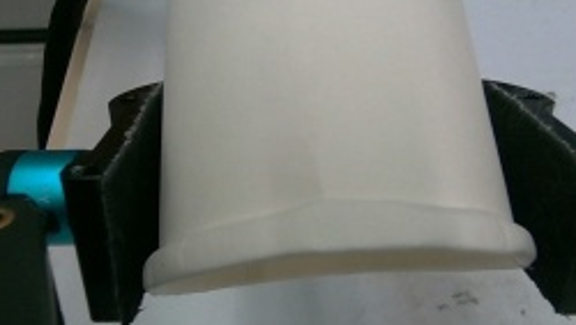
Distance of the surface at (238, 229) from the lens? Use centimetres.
around 7.3 cm
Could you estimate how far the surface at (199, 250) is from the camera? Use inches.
around 3.0 in
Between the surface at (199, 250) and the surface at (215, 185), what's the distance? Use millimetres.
around 10 mm
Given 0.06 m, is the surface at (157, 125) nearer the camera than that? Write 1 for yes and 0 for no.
0
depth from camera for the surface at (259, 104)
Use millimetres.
around 78 mm
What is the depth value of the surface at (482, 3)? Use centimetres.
around 34.6 cm
